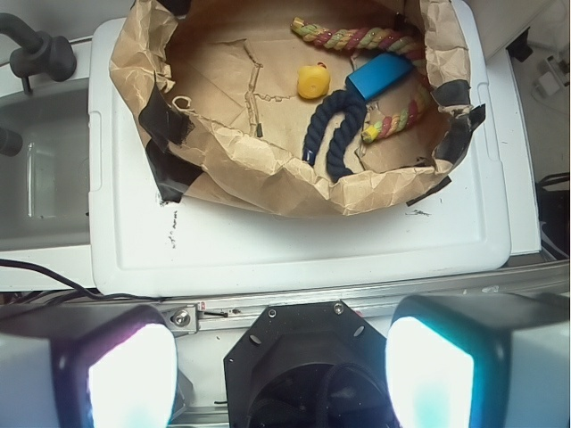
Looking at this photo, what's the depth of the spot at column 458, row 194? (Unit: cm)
roughly 27.3 cm

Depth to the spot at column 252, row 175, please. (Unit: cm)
roughly 17.5 cm

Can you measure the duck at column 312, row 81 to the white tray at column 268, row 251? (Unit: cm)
roughly 16.3 cm

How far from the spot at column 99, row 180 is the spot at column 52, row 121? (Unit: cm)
roughly 10.0 cm

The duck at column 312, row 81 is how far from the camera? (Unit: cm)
roughly 27.1 cm

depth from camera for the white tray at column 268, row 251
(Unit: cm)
roughly 27.4 cm

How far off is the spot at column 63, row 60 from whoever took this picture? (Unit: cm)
roughly 29.0 cm

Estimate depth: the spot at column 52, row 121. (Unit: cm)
roughly 30.5 cm

